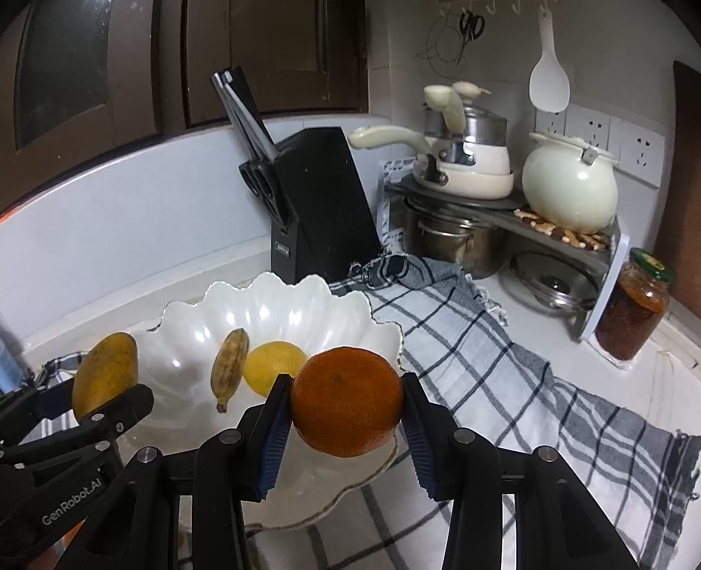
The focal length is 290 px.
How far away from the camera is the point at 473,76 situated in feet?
1.276

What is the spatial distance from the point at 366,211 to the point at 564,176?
29.1 cm

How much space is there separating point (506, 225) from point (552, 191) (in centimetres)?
8.8

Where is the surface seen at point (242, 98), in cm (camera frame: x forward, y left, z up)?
(24.9, 11.2, 20.0)

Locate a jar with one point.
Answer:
(635, 305)

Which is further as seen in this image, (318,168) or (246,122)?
(318,168)

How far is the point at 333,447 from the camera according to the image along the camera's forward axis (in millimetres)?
91

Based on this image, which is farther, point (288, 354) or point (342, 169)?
point (342, 169)

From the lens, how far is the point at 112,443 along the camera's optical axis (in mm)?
83

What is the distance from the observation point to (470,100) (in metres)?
0.380

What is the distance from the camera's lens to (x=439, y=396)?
0.271 meters

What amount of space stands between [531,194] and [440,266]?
0.182 metres

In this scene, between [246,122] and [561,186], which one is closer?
[246,122]

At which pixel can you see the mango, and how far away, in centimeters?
(105, 374), 11.4 centimeters

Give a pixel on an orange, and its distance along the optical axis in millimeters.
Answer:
(346, 402), 92 millimeters

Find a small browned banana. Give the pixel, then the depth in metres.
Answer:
(230,357), 0.276 metres

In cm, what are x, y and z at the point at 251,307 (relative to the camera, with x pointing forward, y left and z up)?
(33.2, 11.7, -2.5)

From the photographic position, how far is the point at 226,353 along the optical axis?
0.280 meters

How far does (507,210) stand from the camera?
1.264 feet

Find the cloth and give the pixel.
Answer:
(531, 381)

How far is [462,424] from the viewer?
240 millimetres

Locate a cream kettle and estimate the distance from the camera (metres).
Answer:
(569,186), 0.289 metres

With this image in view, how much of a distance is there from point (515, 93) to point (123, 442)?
2.457 ft
